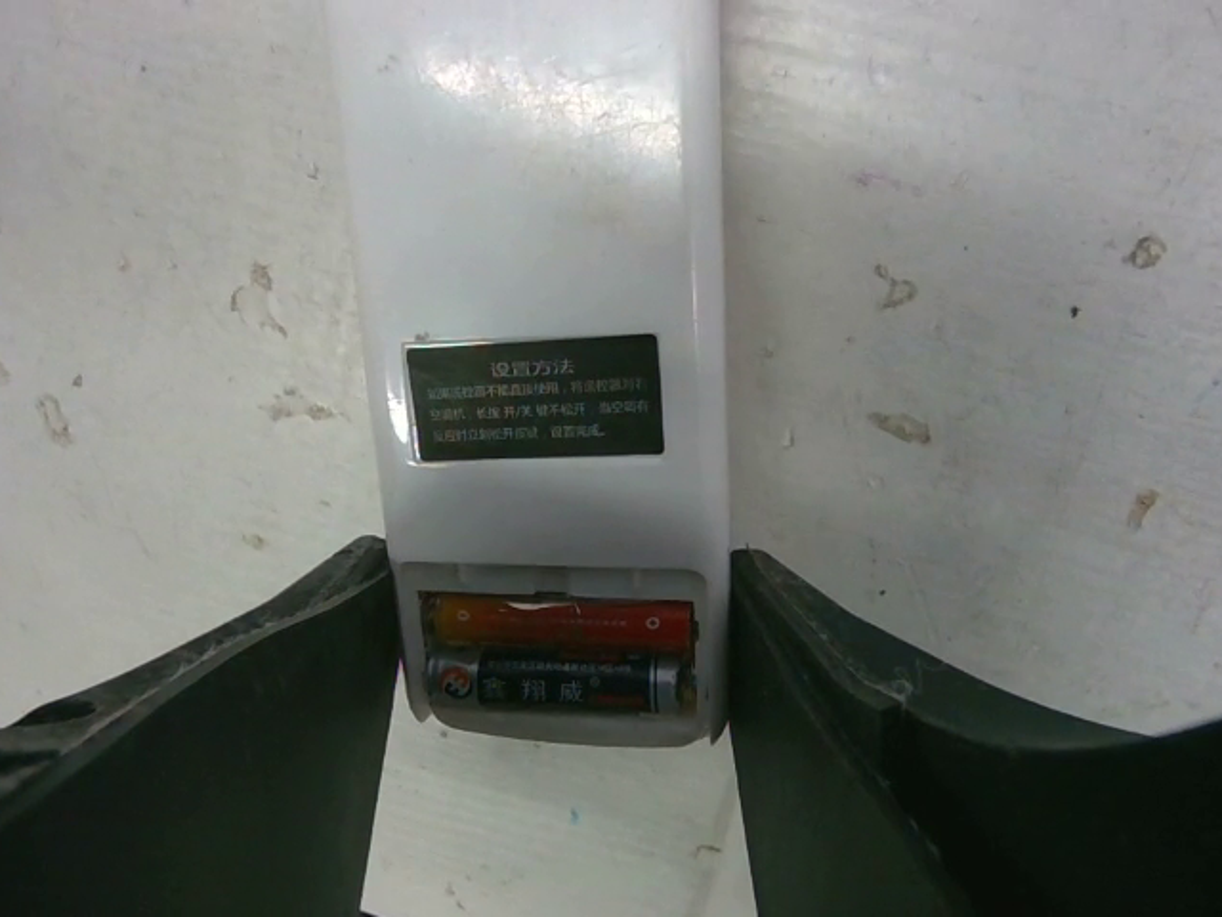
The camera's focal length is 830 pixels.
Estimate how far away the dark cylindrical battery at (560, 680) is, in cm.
12.8
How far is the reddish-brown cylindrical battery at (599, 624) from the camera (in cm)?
13.0
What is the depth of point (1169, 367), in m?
0.133
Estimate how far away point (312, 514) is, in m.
0.174
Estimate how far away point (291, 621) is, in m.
0.098
